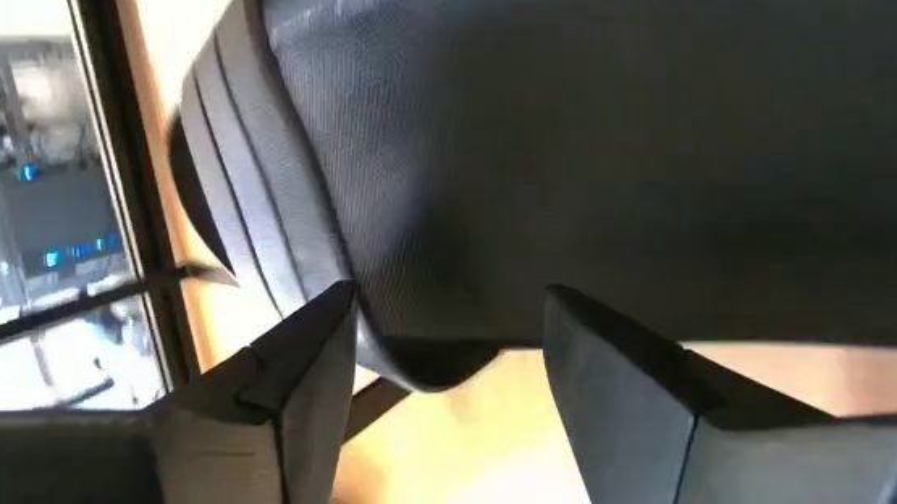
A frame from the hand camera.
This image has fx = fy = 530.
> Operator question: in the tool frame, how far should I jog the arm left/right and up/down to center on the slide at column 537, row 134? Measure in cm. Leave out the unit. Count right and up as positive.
2.0, 3.1
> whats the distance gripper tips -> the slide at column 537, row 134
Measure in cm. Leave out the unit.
4.8
